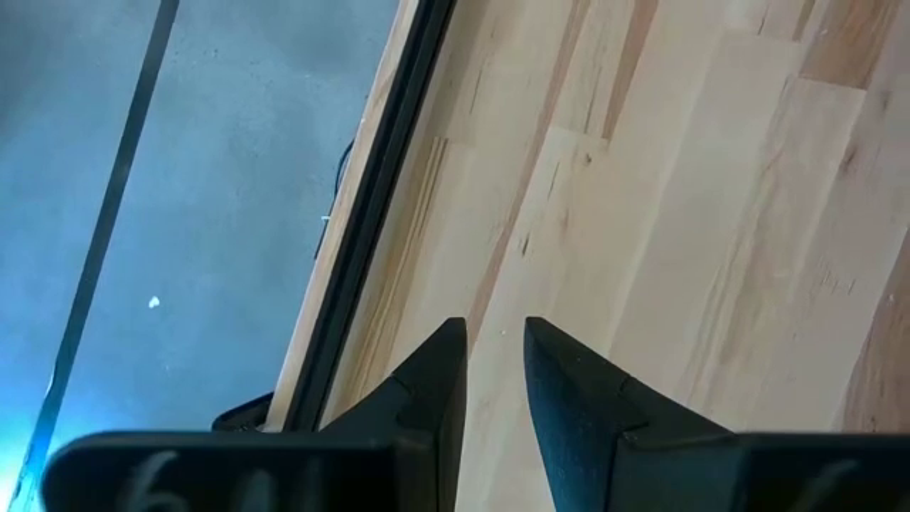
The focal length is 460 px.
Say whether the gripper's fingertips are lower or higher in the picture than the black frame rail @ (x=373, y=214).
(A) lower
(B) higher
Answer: (A) lower
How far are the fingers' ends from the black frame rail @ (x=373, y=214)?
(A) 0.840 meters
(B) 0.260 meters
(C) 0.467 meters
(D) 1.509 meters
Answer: (B) 0.260 meters
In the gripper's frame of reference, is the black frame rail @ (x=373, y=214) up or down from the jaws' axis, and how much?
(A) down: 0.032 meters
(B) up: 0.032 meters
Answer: (A) down: 0.032 meters
